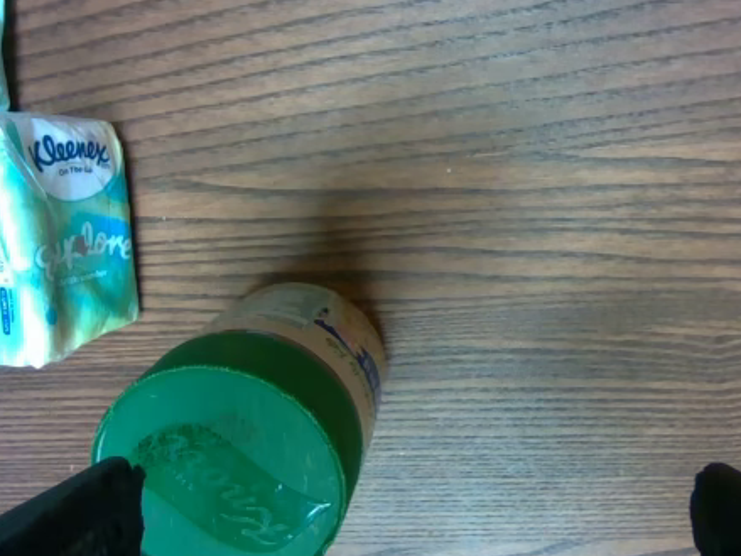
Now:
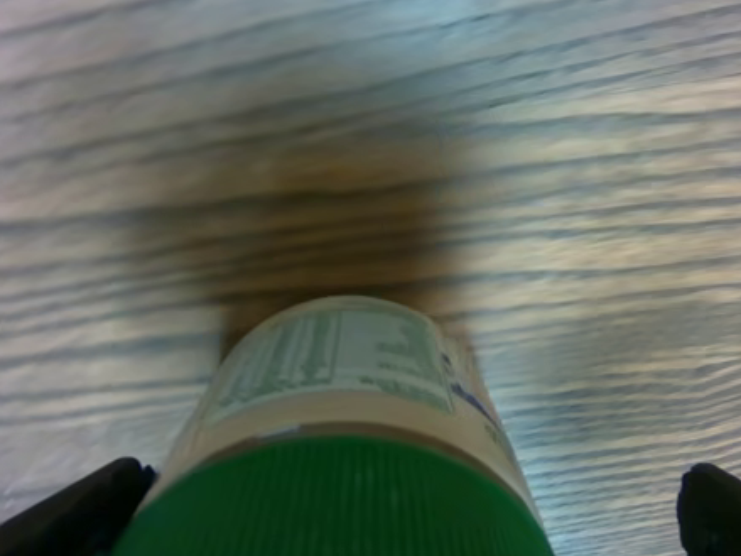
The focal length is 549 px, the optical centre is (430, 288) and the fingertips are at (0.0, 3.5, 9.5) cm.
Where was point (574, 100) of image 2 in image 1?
[644, 147]
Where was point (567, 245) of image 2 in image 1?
[632, 240]
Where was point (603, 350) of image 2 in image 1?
[650, 314]
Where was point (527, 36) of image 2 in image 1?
[617, 106]
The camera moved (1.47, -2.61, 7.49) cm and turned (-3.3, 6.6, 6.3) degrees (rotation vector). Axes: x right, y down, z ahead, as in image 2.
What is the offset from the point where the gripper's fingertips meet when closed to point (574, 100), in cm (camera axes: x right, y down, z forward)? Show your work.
In image 1: (644, 147)
Lens distortion: small, but the shift is too small to rely on once the turn is undone
Estimated depth ≈ 12.2 cm
Right of the camera = (x - centre x) × depth / focal length = (574 - 430) × 12.2 / 549 = 3.2 cm
Down from the camera = (y - centre y) × depth / focal length = (100 - 288) × 12.2 / 549 = -4.2 cm
From the fingertips = (right, down, depth) - fingertips = (3.2, -4.2, 12.2) - (0.0, 3.5, 9.5) = (3.2, -7.7, 2.7) cm
Between the fingers? no
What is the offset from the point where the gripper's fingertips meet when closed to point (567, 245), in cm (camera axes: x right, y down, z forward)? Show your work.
In image 1: (632, 240)
Lens distortion: small
Corrected for the turn = (632, 240) rotated by (3.3, -6.6, -6.3) degrees = (556, 192)
Shift in y = 192 - 245 = -53 px
Pixels from centre = 192 - 288 = -96 px
Depth = (focal length × move down - pixels from centre × move ahead) / shift = (549 × (-2.61) - (-96) × 7.49) / (-53) = (-1432.89 - (-719.04)) / (-53) = -713.85 / (-53) = 13.5 cm
Right of the camera = (x - centre x) × depth / focal length = (567 - 430) × 13.5 / 549 = 3.4 cm
Down from the camera = (y - centre y) × depth / focal length = (245 - 288) × 13.5 / 549 = -1.1 cm
From the fingertips = (right, down, depth) - fingertips = (3.4, -1.1, 13.5) - (0.0, 3.5, 9.5) = (3.4, -4.6, 4.0) cm
Between the fingers? no
